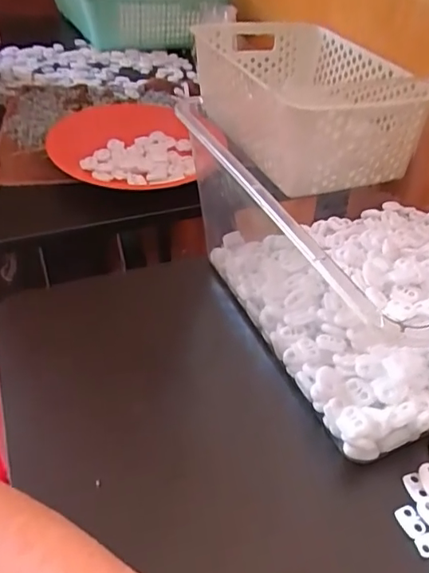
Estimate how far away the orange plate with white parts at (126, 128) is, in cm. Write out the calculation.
Edges: (45, 139), (188, 139)
Actual span ≈ 16.4 cm
Span in the image = 188 - 45 = 143 px
Focal length ≈ 530 px
Distance from the camera = focal length × actual span / span in the image = 530 × 16.4 / 143 = 60.8 cm
